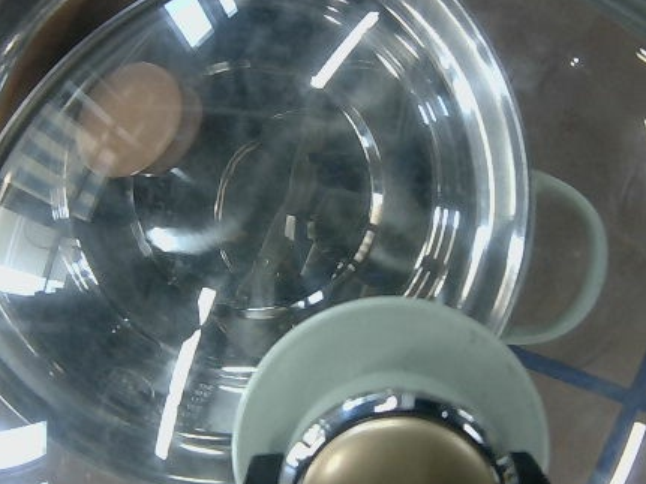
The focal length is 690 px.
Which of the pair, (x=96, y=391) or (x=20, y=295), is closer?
(x=20, y=295)

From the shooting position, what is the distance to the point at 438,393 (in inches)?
5.97

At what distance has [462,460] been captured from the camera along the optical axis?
138 mm

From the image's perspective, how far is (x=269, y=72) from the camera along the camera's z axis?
239 mm

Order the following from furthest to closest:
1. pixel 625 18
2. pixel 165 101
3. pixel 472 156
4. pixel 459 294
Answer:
pixel 459 294 > pixel 472 156 > pixel 165 101 > pixel 625 18

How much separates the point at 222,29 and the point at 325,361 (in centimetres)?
11.2

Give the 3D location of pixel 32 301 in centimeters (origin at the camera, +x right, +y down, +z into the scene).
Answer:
(-9.1, 1.9, 21.9)

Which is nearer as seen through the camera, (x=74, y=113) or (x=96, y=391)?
(x=74, y=113)

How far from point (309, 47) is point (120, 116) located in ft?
0.218

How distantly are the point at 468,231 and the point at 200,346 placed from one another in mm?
116

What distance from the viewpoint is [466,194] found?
27.4 cm

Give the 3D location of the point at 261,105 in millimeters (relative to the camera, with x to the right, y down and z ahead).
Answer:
(-22, -49, 249)

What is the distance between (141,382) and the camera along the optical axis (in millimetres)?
247

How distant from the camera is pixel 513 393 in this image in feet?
0.521

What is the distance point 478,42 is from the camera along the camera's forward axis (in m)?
0.229

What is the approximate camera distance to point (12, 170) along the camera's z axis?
0.201 m

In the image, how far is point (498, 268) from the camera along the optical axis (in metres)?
0.280

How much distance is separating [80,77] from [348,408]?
120 millimetres

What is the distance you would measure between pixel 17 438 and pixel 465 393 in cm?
13.7

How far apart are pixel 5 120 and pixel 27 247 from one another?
0.105 m

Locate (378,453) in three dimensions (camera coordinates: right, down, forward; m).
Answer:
(0.011, 0.042, 0.139)

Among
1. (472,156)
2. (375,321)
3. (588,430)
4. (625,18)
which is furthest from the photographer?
(588,430)
